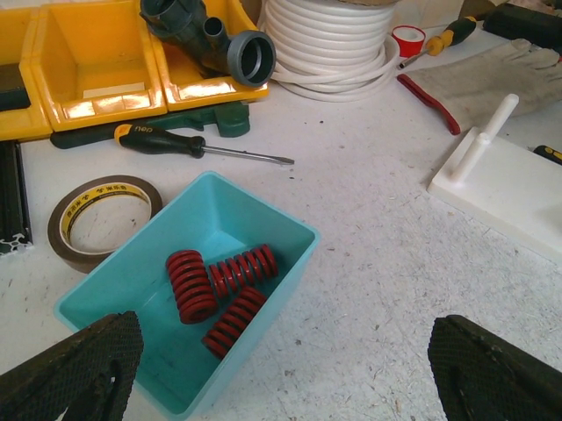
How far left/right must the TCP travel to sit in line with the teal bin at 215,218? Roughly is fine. 66 mm left.
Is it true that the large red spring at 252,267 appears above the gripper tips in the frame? Yes.
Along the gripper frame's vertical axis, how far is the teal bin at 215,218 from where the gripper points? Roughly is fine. 64 mm down.
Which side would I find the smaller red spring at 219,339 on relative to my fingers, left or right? Left.
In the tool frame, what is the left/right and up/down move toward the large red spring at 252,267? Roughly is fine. 30 mm left, 84 mm down.
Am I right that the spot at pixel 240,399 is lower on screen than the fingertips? Yes.
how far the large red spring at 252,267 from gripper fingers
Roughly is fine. 180 mm.
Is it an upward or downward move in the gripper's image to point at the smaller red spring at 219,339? Down.
